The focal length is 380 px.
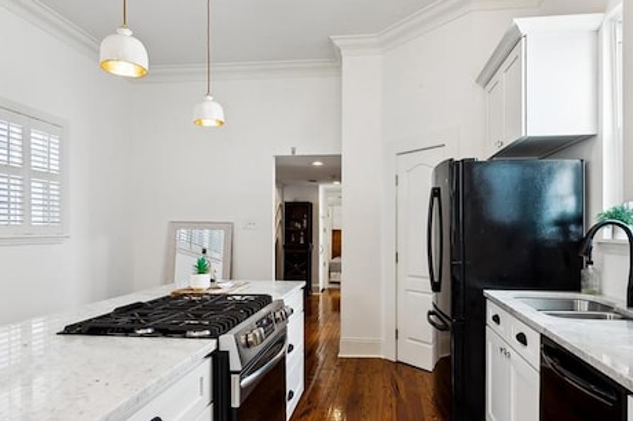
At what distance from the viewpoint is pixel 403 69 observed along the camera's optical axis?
12.4 feet

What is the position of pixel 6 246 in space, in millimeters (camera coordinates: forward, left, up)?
(3203, 2485, -304)

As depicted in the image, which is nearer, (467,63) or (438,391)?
(438,391)

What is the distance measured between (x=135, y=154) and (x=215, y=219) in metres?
1.30

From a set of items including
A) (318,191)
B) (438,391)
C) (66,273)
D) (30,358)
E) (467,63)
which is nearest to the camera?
(30,358)

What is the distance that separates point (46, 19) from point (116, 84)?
1027 mm

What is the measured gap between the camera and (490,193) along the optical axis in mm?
2190

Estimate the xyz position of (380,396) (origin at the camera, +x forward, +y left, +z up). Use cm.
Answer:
(287, -50, -146)

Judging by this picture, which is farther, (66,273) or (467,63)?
(66,273)

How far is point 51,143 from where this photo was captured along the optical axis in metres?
3.74

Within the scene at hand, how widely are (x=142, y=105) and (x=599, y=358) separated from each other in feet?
17.0

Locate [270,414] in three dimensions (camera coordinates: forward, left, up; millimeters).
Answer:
(1687, 205, -926)

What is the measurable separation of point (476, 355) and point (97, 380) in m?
2.00

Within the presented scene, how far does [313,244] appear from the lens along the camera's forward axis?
27.3 feet

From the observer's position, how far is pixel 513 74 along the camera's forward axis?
92.5 inches

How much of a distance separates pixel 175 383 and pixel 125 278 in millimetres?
4081

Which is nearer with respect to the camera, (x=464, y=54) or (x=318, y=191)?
(x=464, y=54)

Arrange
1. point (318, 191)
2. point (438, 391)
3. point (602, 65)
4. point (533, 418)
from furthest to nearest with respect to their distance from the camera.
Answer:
point (318, 191), point (438, 391), point (602, 65), point (533, 418)

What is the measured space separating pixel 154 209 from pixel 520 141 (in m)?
4.19

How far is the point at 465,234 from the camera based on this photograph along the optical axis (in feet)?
7.25

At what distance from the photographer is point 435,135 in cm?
338

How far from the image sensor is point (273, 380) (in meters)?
1.75

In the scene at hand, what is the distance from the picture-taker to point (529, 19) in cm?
217
